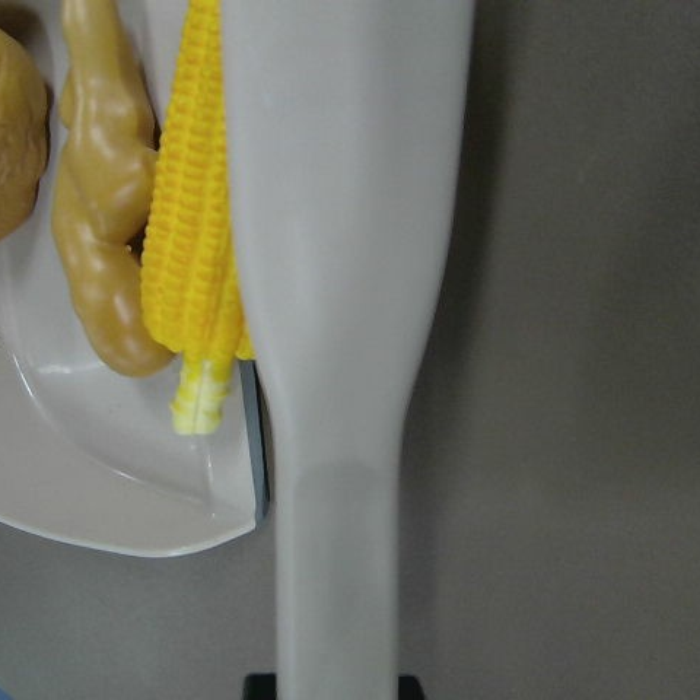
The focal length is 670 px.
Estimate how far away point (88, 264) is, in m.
0.241
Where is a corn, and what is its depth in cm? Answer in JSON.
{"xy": [190, 290], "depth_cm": 20.3}
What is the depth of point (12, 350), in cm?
32.6
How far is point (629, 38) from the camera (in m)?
0.159
